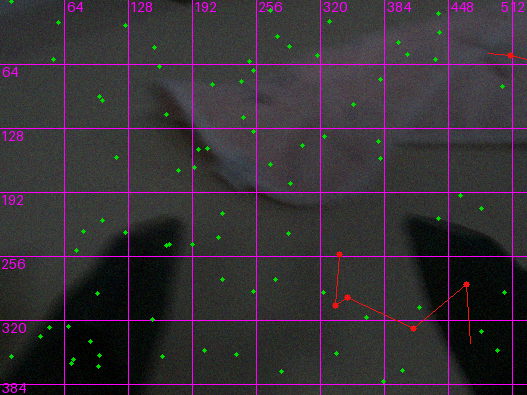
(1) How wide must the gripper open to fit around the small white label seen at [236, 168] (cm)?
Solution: approx. 2.3 cm
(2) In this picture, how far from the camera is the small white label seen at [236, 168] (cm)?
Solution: approx. 21.5 cm
